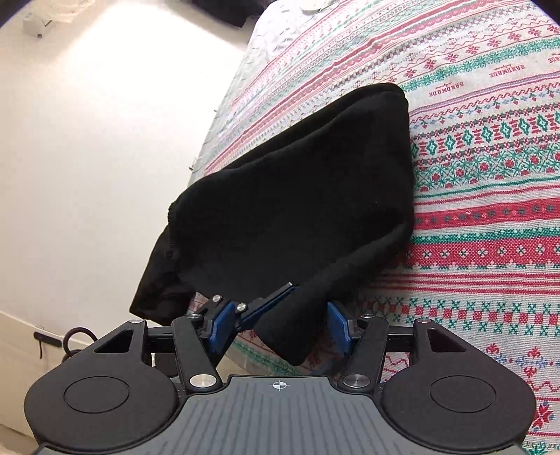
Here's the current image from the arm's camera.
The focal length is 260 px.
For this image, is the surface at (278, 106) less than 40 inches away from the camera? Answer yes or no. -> Yes.
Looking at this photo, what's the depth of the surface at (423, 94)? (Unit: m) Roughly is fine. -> ~0.20 meters.
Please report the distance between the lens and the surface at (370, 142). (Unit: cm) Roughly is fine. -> ~18 centimeters.
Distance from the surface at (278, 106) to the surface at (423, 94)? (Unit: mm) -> ~350 millimeters.
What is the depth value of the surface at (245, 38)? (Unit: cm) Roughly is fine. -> ~182 centimeters.
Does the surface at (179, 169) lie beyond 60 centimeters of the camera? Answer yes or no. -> Yes.
